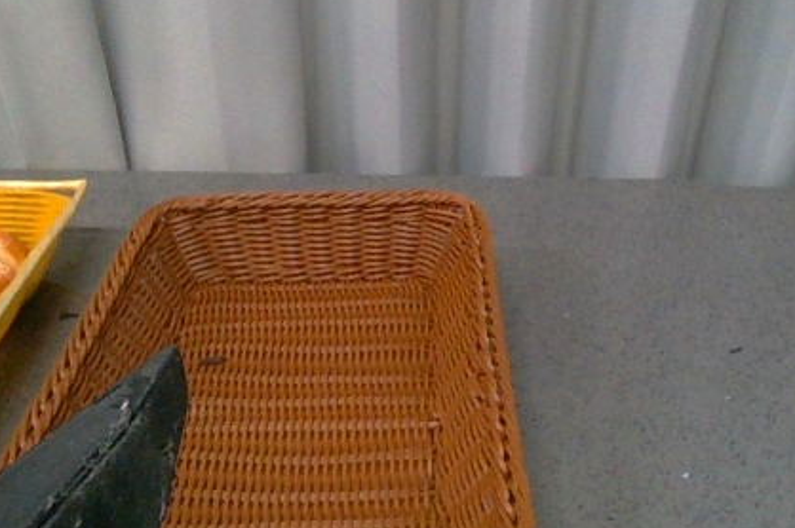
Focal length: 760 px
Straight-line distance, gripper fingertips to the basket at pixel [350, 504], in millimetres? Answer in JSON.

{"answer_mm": 323}

